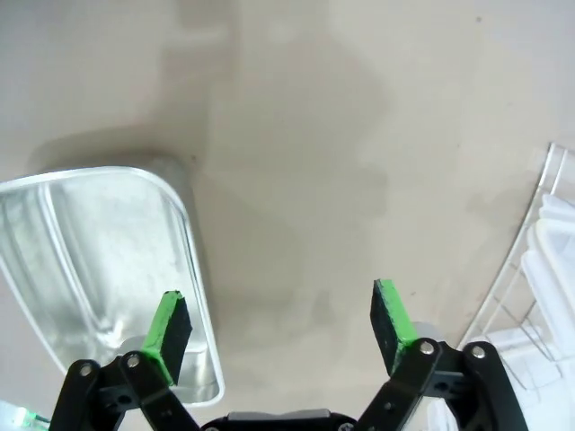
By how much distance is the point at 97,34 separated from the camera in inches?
5.43

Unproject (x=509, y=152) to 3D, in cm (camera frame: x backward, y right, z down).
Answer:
(-19.7, 16.4, -5.2)

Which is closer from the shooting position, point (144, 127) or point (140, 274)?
point (144, 127)

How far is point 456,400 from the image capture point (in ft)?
0.283

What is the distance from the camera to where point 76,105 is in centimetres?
15.5

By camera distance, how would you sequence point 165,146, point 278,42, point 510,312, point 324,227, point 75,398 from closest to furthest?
point 75,398, point 278,42, point 165,146, point 324,227, point 510,312

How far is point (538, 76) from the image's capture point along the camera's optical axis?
16.9 centimetres

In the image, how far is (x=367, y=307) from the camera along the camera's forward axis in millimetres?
252

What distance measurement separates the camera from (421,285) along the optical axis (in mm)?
247

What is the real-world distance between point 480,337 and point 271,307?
232mm

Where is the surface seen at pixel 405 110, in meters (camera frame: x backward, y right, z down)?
(-0.179, 0.071, -0.066)

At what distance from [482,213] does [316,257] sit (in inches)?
5.27

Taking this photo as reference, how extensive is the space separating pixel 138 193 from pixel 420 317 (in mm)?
248

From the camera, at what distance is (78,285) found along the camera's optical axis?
21.1 cm

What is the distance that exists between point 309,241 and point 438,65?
14.0cm

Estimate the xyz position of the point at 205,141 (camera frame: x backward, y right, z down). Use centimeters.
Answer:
(-17.7, -4.6, -4.6)

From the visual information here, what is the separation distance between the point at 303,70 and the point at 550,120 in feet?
0.650

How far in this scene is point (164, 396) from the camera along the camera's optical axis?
76mm

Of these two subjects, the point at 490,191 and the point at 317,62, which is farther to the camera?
the point at 490,191

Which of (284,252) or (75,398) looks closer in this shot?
(75,398)

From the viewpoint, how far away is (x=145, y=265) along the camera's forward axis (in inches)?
8.33

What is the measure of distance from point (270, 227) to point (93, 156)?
0.396 feet

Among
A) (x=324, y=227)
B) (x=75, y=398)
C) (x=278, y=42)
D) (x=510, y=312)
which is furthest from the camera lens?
(x=510, y=312)
